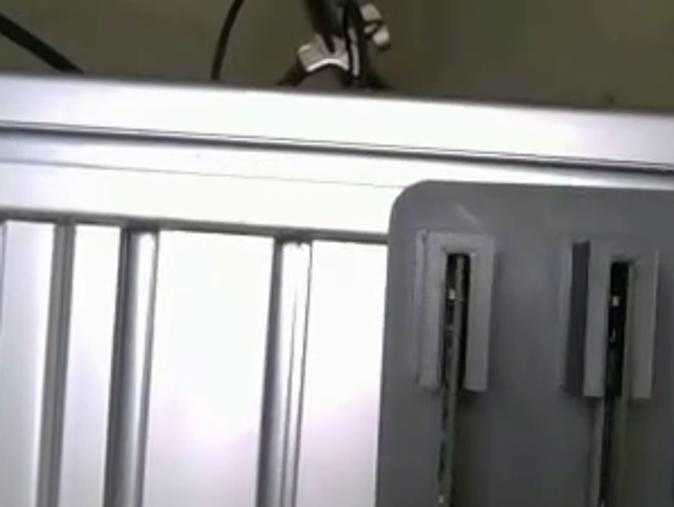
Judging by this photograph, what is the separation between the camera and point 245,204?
23.2 cm

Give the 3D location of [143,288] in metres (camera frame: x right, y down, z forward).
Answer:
(-0.050, 0.009, 0.235)

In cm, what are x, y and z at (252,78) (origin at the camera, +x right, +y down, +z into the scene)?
(-10.2, -21.2, 111.7)

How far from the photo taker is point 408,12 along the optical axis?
1.10m

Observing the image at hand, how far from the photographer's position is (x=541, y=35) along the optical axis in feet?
3.58

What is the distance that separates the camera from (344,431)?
0.737ft

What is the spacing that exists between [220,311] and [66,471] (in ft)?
0.19

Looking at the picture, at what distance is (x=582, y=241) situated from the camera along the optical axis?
8.42 inches

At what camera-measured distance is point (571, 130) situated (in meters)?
0.23

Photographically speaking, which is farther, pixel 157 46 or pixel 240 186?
pixel 157 46

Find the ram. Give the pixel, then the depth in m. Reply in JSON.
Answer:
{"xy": [453, 505], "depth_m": 0.212}

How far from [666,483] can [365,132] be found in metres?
0.12

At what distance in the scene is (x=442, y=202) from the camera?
0.22 metres

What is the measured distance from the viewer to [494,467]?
0.21m

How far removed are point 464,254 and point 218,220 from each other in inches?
2.71

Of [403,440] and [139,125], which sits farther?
[139,125]

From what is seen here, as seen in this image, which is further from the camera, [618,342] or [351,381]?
[351,381]

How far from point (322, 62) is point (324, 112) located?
49.4 cm
